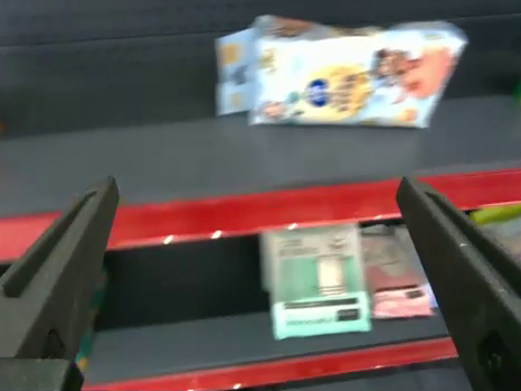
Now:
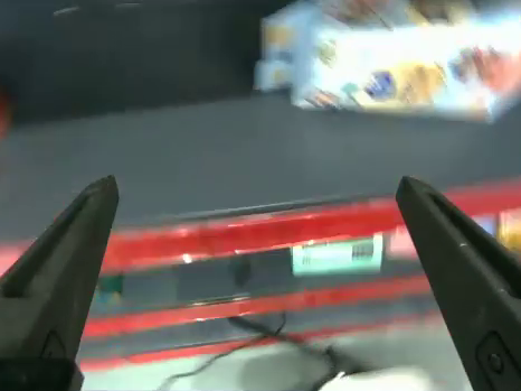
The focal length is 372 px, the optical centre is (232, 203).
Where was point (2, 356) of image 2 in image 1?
on the gripper
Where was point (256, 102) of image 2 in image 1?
[218, 122]
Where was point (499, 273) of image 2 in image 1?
on the gripper
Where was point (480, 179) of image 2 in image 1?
[420, 169]
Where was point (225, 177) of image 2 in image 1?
[183, 169]
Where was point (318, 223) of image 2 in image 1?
[268, 204]
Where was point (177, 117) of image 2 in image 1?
[146, 131]
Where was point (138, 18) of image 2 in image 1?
[125, 75]
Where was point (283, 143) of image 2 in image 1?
[239, 147]
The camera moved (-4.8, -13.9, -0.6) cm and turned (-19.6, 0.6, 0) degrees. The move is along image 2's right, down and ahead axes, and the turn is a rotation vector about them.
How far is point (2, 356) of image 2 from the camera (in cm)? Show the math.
Match in image 1: it moves with the camera, so can't triangulate
Depth ≈ 6.5 cm
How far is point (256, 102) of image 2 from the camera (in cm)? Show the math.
Match in image 1: (218, 122)
Lens distortion: small
Corrected for the turn = (218, 122) rotated by (19.6, -0.6, 0) degrees = (212, -28)
Disparity in y = -28 - 102 = -130 px
Pixels from centre = -28 - 203 = -231 px
Depth = (focal length · move down - pixels from centre · move ahead) / disparity = (372 · (-13.9) - (-231) · (-0.6)) / (-130) = (-5170.8 - 138.6) / (-130) = -5309.4 / (-130) = 40.8 cm
